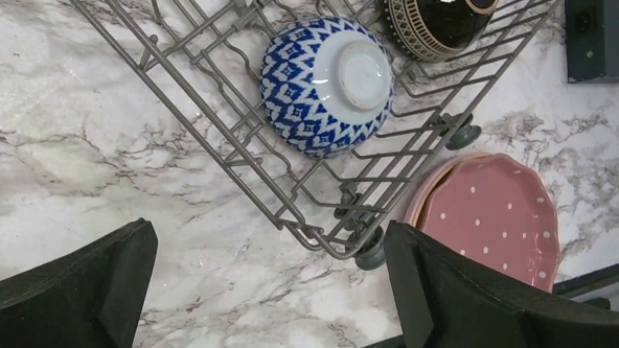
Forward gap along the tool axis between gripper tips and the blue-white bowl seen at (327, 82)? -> 15.7 cm.
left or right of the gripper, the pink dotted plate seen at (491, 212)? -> Right.
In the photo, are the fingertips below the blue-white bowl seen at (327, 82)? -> Yes.
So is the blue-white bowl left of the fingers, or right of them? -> Right.
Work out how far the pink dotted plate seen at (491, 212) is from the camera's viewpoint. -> 41.7 cm.
